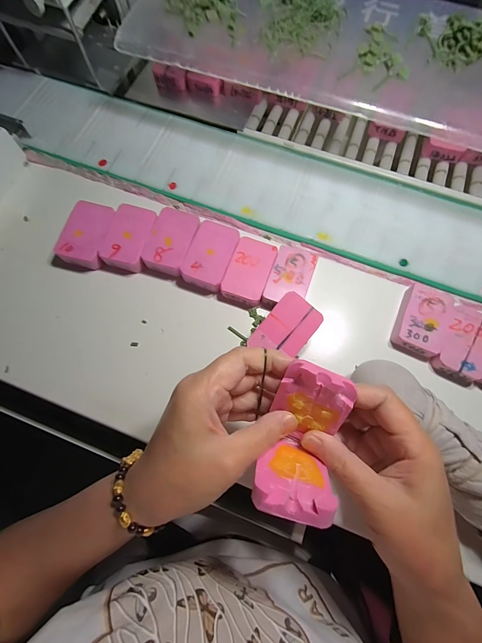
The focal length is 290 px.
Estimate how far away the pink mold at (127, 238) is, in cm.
32.9
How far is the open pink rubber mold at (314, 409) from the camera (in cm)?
19.0
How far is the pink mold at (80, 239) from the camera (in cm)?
33.0
